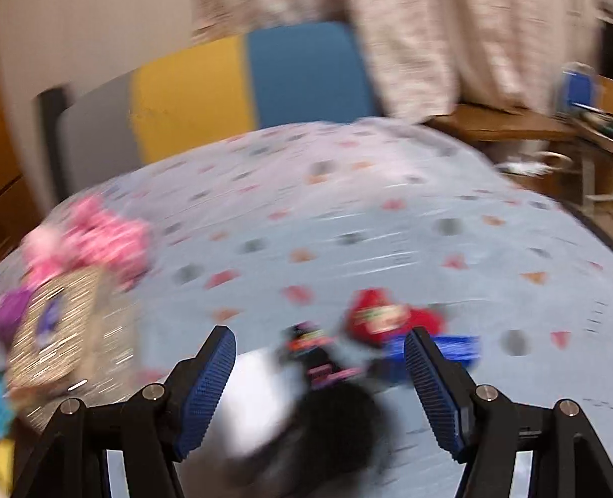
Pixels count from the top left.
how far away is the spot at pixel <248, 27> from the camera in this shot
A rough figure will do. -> The depth is 88 centimeters.
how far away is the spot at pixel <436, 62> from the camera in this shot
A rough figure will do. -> The depth is 84 centimeters.
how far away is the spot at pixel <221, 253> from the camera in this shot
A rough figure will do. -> The depth is 44 centimeters.
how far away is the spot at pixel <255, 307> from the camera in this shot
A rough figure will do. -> The depth is 35 centimeters.
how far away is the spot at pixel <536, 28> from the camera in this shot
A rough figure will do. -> The depth is 77 centimeters.
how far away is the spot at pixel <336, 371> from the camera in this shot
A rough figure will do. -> The depth is 24 centimeters.
